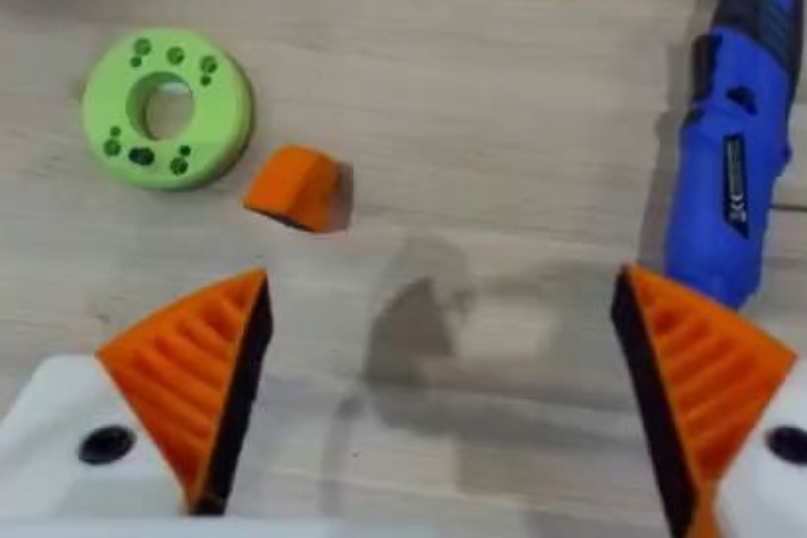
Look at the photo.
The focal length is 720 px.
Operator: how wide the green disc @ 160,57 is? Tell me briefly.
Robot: The real width of the green disc @ 160,57 is roughly 91 millimetres.
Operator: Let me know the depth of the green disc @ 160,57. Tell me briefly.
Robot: Relative to the camera, the green disc @ 160,57 sits at a depth of 391 millimetres.
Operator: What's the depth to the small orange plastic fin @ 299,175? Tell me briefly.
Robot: The distance between the lens and the small orange plastic fin @ 299,175 is 332 millimetres.
